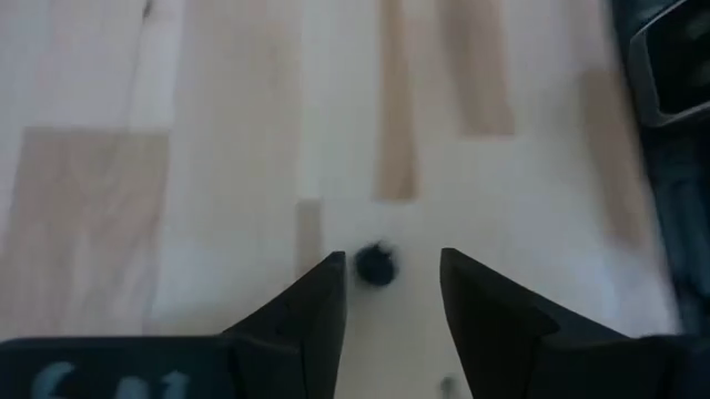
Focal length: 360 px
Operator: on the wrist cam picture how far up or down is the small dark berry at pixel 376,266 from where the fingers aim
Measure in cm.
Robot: 0.8 centimeters down
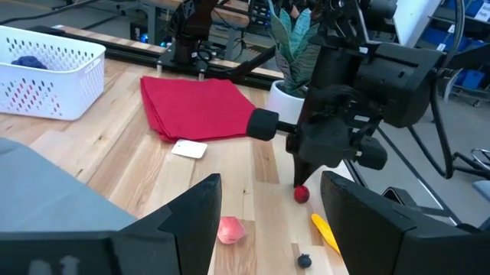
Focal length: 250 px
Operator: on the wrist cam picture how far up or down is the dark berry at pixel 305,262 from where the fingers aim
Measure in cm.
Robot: 16.5 centimeters down
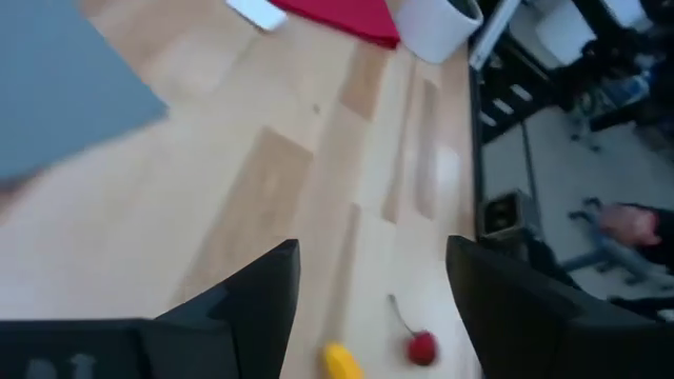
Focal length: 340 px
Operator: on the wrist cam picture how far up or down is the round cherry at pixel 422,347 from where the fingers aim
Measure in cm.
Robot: 12.7 centimeters down
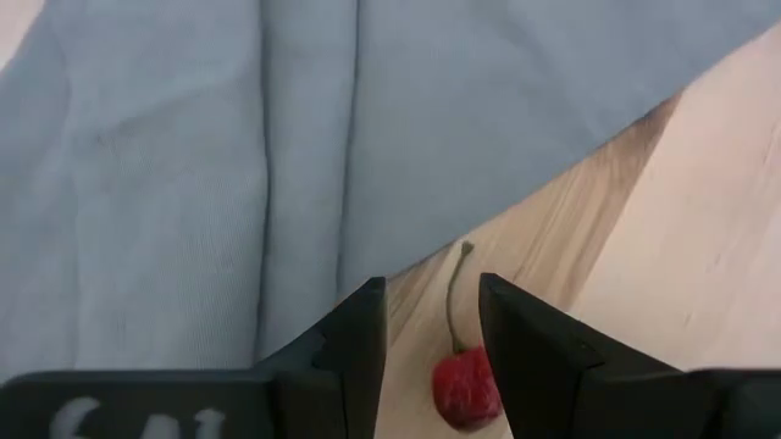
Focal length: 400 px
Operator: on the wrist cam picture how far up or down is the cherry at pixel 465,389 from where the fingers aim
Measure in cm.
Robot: 3.2 centimeters down
